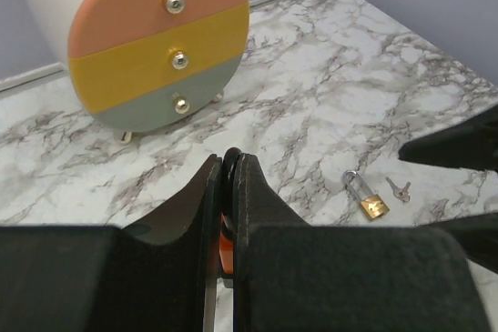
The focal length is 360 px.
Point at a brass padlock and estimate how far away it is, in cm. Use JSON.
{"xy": [375, 208], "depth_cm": 45.7}
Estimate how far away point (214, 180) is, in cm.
11.0
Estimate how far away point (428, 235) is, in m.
0.03
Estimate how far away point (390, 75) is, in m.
0.65
